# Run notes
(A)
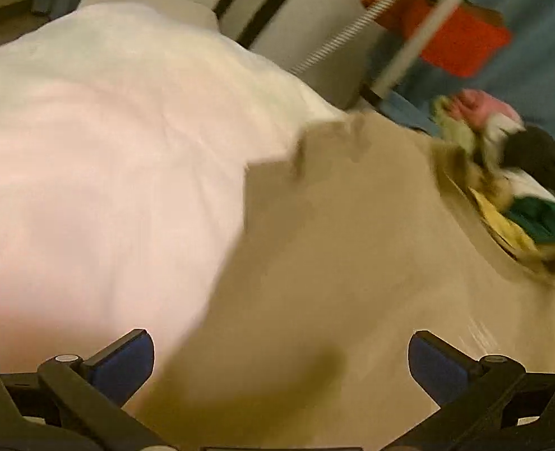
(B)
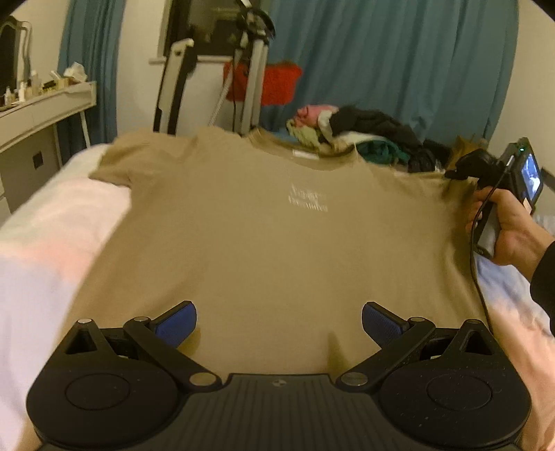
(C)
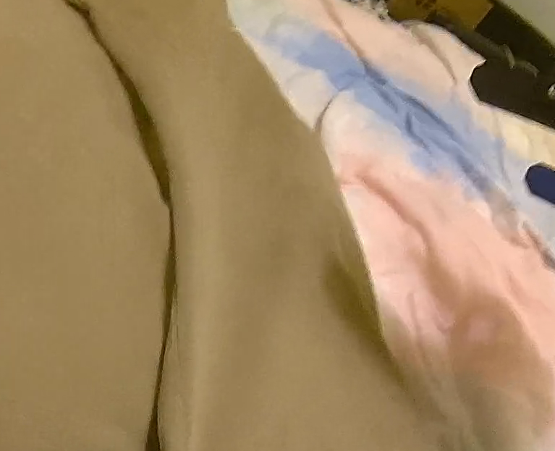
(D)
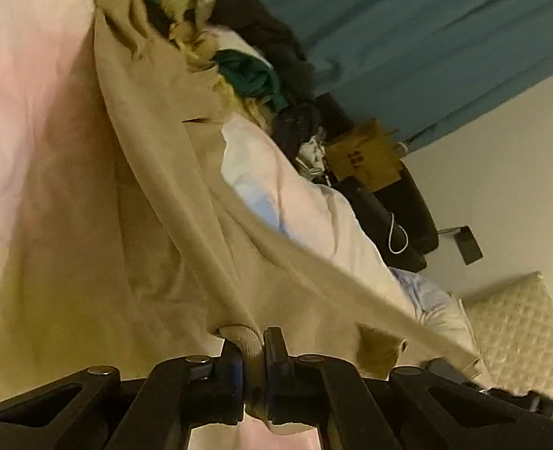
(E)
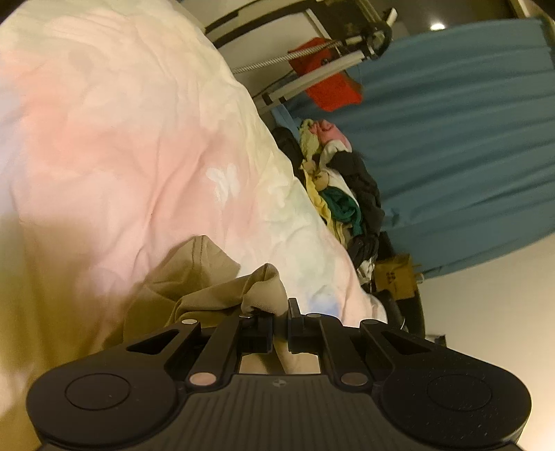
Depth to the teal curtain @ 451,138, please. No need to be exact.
Somewhere near 1164 millimetres.

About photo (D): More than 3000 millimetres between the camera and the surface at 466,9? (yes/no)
no

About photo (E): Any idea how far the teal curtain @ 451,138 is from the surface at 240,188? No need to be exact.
The distance is about 1428 millimetres.

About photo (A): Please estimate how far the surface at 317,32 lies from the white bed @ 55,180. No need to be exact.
My estimate is 1336 millimetres.

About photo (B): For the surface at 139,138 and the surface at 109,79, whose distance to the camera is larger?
The surface at 109,79 is more distant.

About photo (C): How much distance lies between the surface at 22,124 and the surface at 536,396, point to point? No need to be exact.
That's roughly 329 millimetres.

